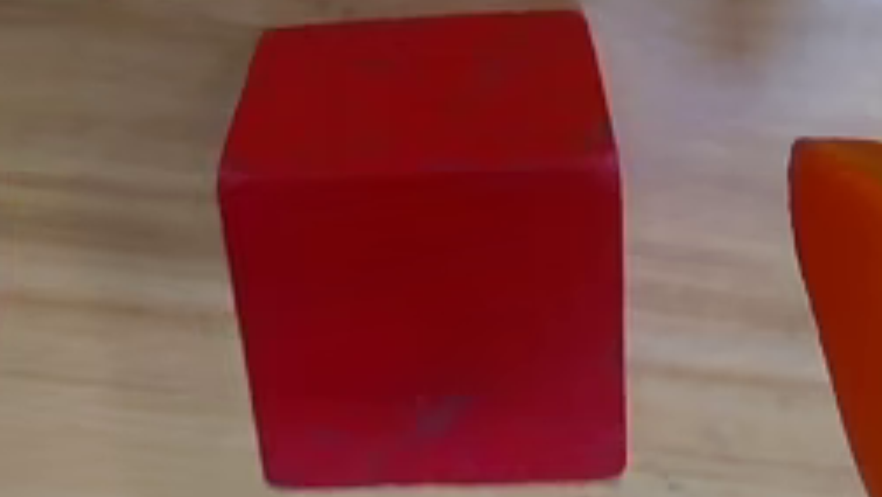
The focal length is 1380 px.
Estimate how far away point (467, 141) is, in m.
0.135
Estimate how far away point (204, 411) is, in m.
0.200
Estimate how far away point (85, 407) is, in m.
0.202
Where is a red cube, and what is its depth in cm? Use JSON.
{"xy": [425, 246], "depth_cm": 13.3}
